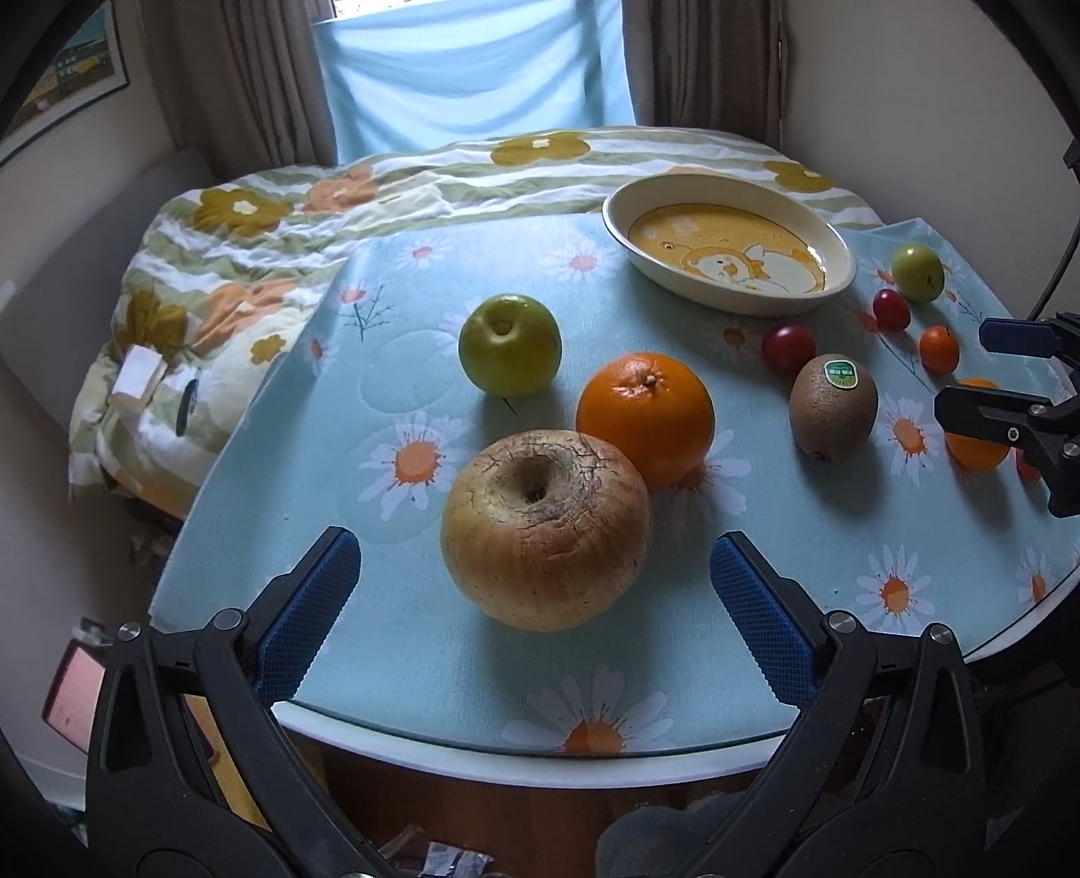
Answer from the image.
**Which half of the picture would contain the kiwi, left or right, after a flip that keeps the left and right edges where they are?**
Right.

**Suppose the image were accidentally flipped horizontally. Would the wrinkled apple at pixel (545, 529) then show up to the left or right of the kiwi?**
Right.

